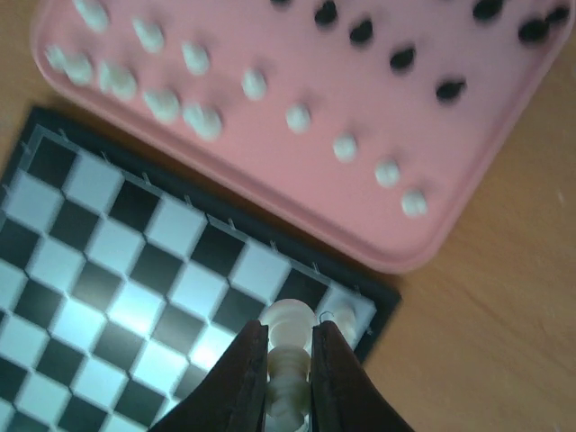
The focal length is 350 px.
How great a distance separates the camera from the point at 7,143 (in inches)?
9.97

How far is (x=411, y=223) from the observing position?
0.810 ft

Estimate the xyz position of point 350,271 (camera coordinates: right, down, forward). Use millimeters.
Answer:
(42, 38, 237)

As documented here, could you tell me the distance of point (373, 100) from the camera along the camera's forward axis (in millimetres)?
239

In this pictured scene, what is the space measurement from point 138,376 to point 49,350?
66 mm

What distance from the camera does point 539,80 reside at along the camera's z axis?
0.763ft

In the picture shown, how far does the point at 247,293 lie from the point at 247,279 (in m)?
0.010

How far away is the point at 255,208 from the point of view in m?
0.247

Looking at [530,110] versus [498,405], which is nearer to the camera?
[530,110]

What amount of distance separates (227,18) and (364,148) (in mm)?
128

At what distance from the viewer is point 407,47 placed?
0.234 meters

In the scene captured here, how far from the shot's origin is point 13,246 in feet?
0.798

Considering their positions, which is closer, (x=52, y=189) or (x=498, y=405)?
(x=52, y=189)

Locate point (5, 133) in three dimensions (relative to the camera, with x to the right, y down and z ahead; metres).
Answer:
(-0.205, -0.059, 0.252)

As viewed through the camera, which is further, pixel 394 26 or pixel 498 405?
pixel 498 405

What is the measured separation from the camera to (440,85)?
0.235m

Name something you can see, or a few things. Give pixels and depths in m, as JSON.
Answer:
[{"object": "board", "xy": [118, 271], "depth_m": 0.243}]

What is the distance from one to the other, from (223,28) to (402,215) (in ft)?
0.583
